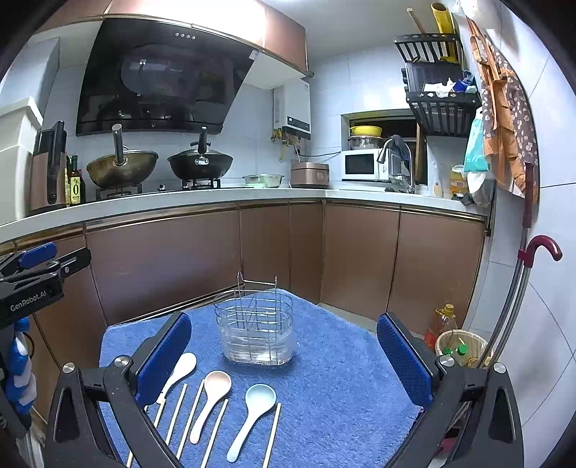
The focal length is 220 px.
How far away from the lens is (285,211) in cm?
101.6

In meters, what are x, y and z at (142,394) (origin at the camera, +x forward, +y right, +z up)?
(0.058, -0.054, -0.055)

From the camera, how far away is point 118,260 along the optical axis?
511 mm

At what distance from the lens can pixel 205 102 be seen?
95.4 cm

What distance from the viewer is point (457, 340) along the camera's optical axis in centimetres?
65.0

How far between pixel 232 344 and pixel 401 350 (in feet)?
1.191

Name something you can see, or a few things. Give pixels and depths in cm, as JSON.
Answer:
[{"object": "blue towel", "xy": [323, 360], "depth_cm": 41.4}]

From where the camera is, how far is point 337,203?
3.901 ft

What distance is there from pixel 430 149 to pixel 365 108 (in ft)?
2.012

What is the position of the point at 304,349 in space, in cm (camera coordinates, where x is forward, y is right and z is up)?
(44.8, 4.3, -21.6)

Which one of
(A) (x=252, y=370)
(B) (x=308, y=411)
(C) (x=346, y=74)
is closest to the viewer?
(B) (x=308, y=411)

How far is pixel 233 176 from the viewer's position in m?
1.402

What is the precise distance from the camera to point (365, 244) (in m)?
1.126

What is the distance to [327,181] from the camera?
5.256 ft

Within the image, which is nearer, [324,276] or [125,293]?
[125,293]

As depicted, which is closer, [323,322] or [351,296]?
[323,322]

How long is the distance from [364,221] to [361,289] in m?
0.385

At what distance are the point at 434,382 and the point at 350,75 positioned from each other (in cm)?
210.1
